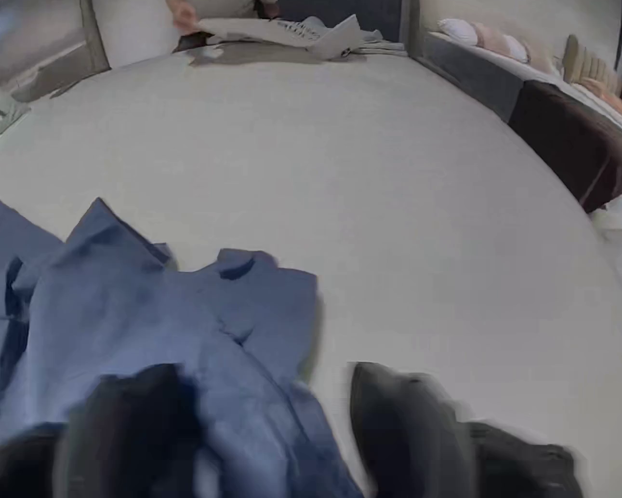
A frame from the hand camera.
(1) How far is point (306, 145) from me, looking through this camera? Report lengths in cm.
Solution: 27.4 cm
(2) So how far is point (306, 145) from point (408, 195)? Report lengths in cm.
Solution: 11.8 cm
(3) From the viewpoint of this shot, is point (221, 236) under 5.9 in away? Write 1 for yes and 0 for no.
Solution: 0
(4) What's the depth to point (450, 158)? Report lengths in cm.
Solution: 27.7 cm
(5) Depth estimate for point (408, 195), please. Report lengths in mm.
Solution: 229 mm
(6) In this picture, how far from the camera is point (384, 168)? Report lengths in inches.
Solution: 10.0 in
